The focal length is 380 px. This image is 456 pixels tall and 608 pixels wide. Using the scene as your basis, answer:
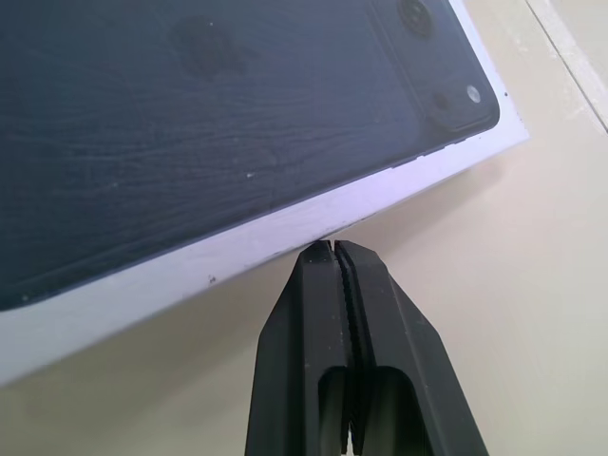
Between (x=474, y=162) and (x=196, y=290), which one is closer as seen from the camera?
(x=196, y=290)

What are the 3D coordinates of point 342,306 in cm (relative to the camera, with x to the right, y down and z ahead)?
(0.8, 1.5, 7.2)

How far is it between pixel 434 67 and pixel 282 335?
0.352ft

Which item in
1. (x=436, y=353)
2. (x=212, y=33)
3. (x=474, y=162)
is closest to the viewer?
(x=436, y=353)

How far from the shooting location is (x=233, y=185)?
83 millimetres

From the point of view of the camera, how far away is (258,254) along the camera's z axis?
8.3 cm

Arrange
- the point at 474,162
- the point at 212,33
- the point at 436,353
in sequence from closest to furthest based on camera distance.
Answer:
the point at 436,353 < the point at 212,33 < the point at 474,162

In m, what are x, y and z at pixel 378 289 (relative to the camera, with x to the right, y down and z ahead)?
(0.015, 0.012, 0.072)

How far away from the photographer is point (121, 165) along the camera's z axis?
0.244 feet

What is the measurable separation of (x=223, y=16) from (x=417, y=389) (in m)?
0.093

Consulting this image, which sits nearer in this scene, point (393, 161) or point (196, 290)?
point (196, 290)

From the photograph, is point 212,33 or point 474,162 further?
point 474,162

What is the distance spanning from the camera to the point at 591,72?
22.3 cm

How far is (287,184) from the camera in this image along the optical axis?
0.294 ft

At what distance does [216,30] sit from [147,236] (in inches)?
2.08

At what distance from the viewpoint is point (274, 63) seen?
0.096 m

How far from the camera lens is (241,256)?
8.1 cm

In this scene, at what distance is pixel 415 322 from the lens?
6.9 cm

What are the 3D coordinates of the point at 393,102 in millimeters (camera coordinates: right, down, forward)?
(29, -38, 113)

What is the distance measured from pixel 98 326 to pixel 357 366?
47 mm

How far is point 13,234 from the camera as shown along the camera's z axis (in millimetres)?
65
